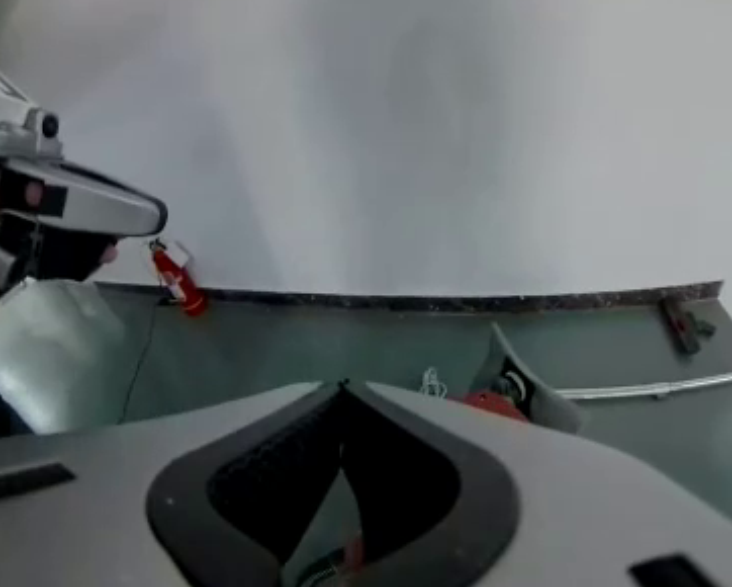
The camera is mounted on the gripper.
Measured from the camera, the point at (112,393) is 1.3 m away.
The distance from the point at (164,332) to the point at (555,280) is 1.9 m.
Of the point at (385,276) and the point at (79,357), the one in front from the camera's view is the point at (385,276).
The point at (267,150) has a depth from the camera of 1.0 m.
From the camera's viewpoint, the closer of the point at (613,332) and the point at (164,332) is the point at (613,332).
The point at (555,280) appears at a camera distance of 1.0 m.
Measured point to point, the point at (79,357) and the point at (267,150) are 1.8 m apart.
